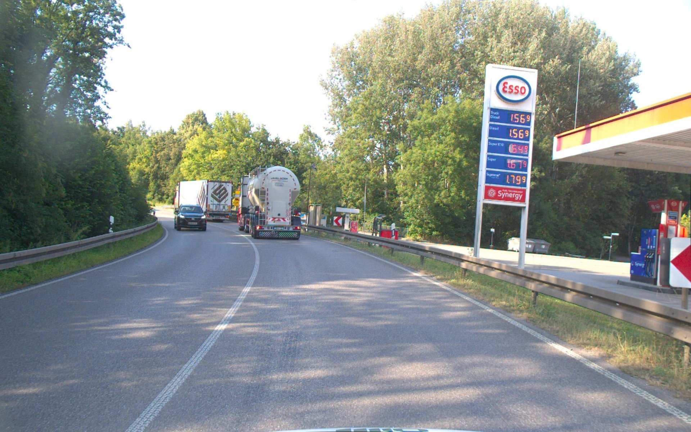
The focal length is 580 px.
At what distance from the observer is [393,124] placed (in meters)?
71.6

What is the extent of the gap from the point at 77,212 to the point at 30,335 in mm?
14248

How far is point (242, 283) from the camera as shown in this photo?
1244 cm

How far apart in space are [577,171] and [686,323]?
63175 mm

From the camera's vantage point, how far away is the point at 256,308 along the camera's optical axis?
9.36 metres

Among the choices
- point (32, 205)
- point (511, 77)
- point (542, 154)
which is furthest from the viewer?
point (542, 154)

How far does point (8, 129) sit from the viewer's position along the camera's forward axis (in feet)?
45.2

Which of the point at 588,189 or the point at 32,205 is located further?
the point at 588,189

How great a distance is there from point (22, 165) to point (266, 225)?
16221 millimetres

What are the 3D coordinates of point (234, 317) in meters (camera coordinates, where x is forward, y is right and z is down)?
(8.50, -1.70, 1.46)

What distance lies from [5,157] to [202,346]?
11237 mm

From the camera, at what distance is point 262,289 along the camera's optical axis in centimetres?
1172

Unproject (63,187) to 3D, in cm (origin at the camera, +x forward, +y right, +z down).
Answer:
(1967, -974, -80)

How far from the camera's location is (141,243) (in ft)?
76.9

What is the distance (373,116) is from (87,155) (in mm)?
50196

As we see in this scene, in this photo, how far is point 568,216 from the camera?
79.4m

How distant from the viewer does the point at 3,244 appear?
47.4 feet

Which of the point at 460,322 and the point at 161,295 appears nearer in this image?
the point at 460,322

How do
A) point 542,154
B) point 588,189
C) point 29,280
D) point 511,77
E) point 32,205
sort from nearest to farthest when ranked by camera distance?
1. point 29,280
2. point 32,205
3. point 511,77
4. point 542,154
5. point 588,189

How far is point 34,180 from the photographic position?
637 inches

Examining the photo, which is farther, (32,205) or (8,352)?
(32,205)

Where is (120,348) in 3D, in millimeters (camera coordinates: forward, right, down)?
(6515, -2588, 1454)

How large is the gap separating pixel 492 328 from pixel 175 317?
14.9ft
